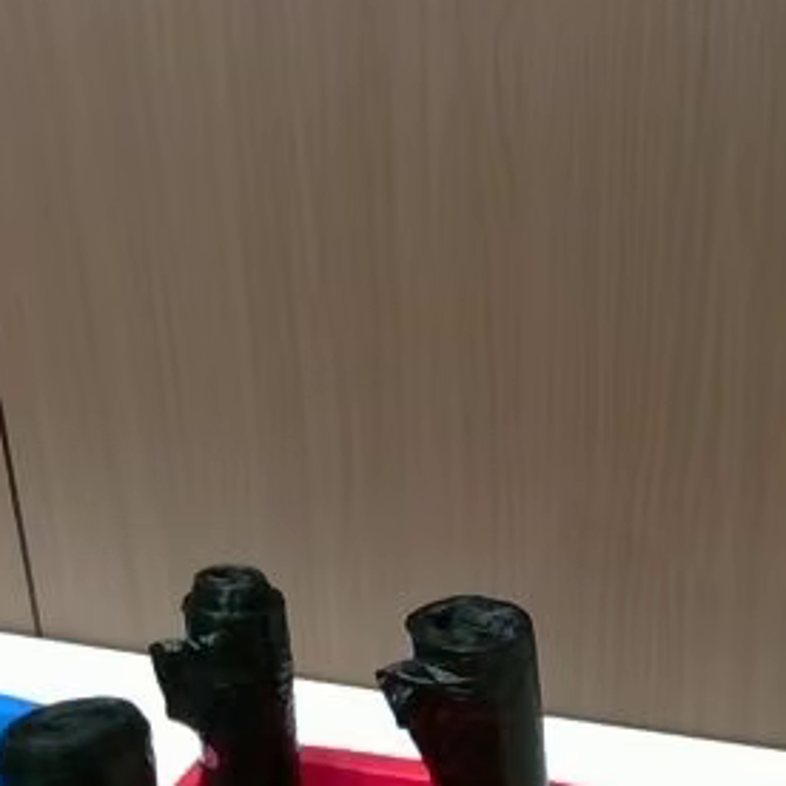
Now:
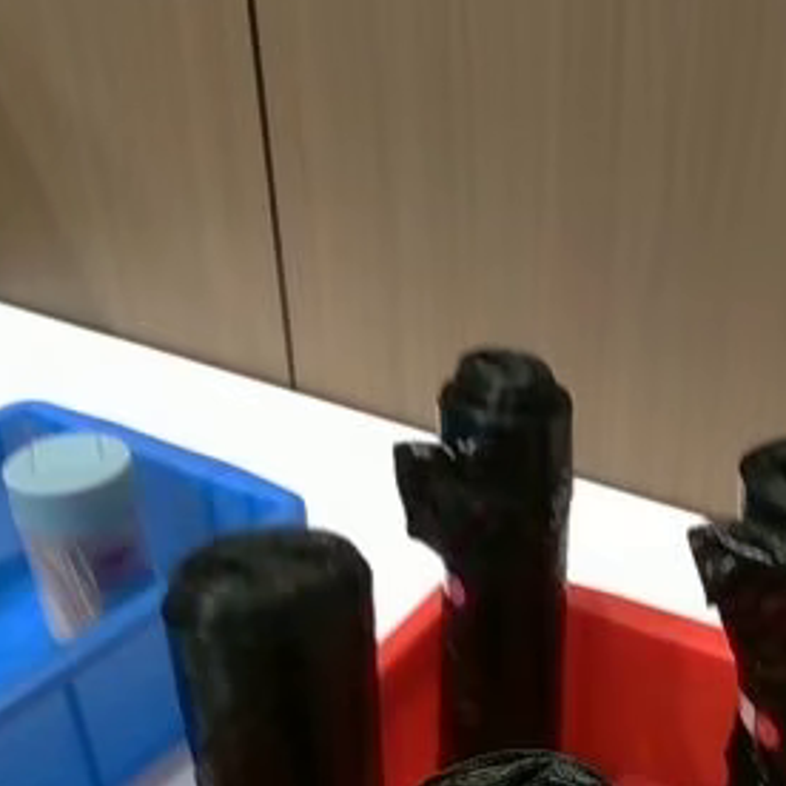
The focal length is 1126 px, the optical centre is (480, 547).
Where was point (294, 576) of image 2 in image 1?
[94, 726]
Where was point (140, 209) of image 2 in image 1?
out of view
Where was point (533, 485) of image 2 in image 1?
[262, 663]
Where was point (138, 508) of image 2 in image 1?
out of view
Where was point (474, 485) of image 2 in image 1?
[216, 667]
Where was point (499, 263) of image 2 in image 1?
[218, 508]
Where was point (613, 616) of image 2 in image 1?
[339, 764]
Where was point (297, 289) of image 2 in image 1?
[39, 547]
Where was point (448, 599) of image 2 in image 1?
[205, 766]
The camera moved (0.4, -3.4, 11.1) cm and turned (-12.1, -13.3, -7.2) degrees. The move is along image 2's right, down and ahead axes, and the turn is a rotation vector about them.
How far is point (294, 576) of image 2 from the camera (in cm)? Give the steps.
Match in image 1: (94, 726)
Lens distortion: small
Corrected for the turn = (94, 726) rotated by (12.1, 13.3, 7.2) degrees = (368, 452)
Disparity in y = 452 − 576 = -124 px
Pixels from centre = 452 − 547 = -95 px
Depth = (focal length × move down − pixels from centre × move ahead) ÷ disparity = (1126 × (-3.4) − (-95) × 11.1) ÷ (-124) = (-3828.4 − (-1054.5)) ÷ (-124) = -2773.9 ÷ (-124) = 22.4 cm
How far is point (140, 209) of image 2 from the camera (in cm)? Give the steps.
Match in image 1: out of view, so can't triangulate
Depth by eye ≈ 68.3 cm
